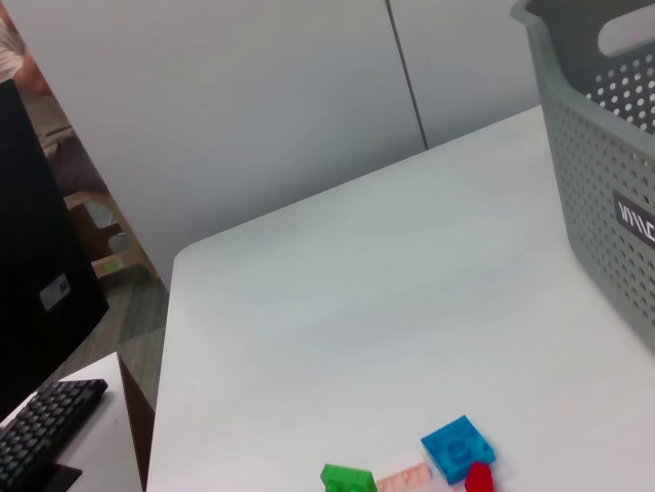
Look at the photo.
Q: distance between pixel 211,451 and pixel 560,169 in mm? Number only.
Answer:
316
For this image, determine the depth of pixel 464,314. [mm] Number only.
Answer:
477
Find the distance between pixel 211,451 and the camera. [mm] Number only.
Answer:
446
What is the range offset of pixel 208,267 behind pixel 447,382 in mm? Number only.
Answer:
270
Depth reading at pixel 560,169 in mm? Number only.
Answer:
434
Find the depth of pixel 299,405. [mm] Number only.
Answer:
456
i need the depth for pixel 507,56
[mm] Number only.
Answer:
757
